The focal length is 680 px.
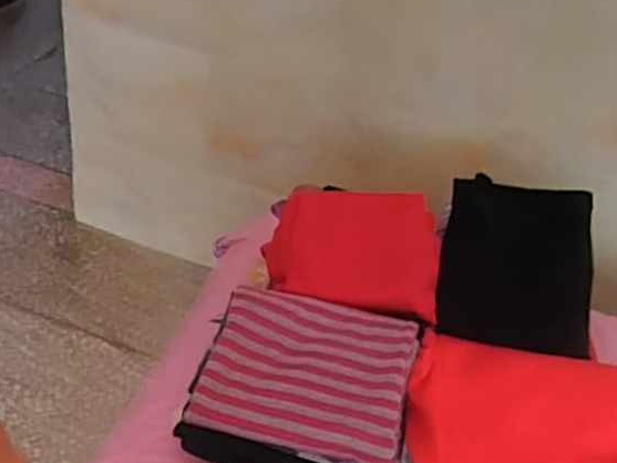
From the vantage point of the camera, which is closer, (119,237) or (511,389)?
(511,389)

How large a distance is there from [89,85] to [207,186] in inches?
13.27

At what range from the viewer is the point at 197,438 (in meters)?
0.70

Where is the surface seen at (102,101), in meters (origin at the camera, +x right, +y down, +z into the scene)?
(-0.452, -0.285, 1.469)

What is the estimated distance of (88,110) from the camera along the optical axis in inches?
59.37

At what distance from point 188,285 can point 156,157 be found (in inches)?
12.21

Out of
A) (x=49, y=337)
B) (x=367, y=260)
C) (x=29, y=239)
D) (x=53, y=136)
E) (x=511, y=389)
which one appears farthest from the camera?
(x=53, y=136)

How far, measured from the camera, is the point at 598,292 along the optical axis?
1.31m

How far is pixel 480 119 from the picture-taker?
1.24 metres

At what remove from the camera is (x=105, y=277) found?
1.58 metres

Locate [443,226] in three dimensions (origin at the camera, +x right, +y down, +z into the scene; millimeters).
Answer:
(186, -7, 938)

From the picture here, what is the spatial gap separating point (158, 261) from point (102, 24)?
0.58 meters

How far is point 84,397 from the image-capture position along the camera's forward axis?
1.35 m

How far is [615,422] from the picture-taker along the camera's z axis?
2.192ft

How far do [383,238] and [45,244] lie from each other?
1.07 metres

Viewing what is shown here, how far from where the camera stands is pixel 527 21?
1.12 meters

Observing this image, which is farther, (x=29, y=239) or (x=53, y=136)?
(x=53, y=136)

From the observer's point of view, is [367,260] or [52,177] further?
[52,177]

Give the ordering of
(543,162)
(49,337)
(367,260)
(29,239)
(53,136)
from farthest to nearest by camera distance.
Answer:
(53,136) > (29,239) > (49,337) > (543,162) > (367,260)

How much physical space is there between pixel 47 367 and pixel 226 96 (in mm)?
673

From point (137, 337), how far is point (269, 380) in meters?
0.86

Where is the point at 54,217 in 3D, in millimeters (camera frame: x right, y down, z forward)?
(-637, -35, 1681)

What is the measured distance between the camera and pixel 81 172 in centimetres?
164.1
